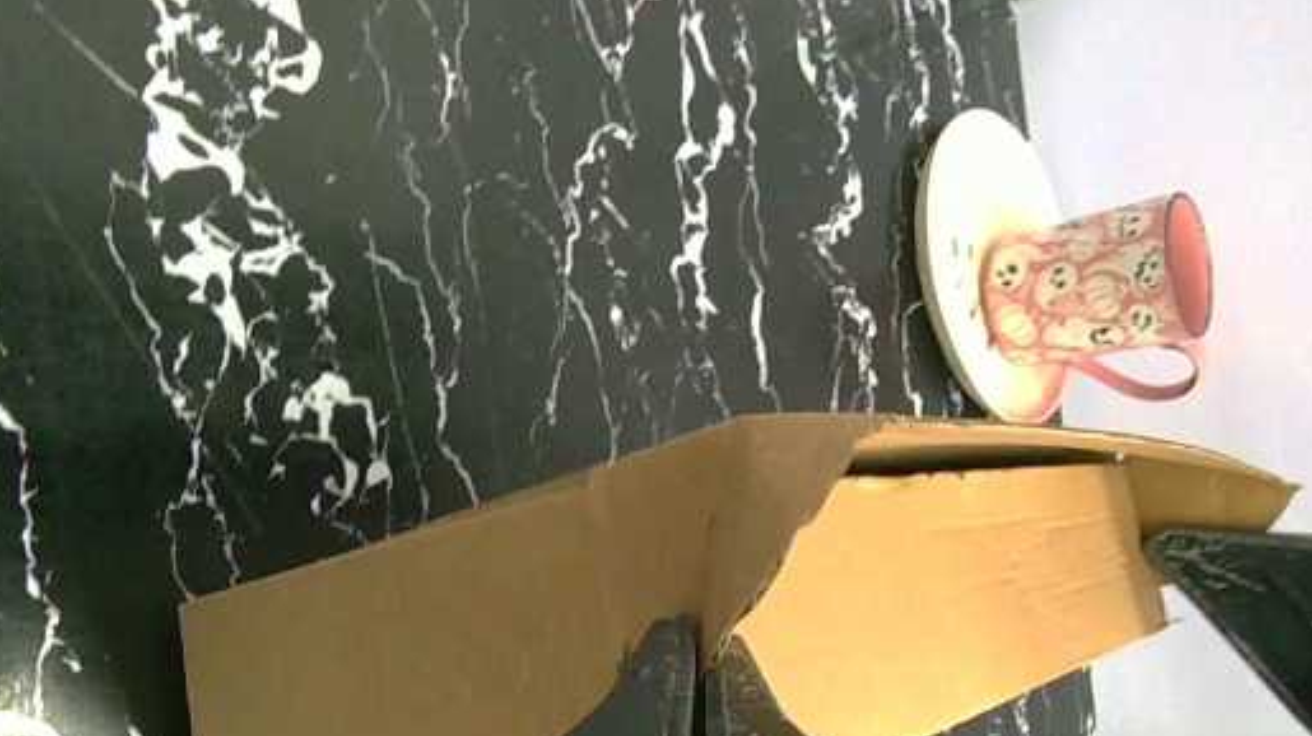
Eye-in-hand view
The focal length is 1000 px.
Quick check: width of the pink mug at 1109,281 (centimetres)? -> 13.2
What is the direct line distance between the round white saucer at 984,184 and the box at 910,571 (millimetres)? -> 516
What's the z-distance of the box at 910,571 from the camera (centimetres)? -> 21.1
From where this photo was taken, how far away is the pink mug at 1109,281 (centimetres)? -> 58.2
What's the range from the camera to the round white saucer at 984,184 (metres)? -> 0.652
